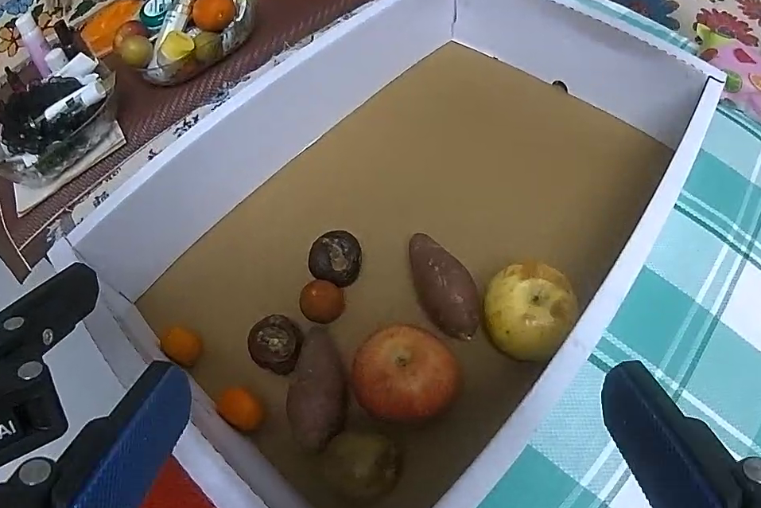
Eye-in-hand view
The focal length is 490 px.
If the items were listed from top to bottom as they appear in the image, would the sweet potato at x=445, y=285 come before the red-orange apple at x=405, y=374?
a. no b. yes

b

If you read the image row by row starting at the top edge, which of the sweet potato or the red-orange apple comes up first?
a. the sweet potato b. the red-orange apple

a

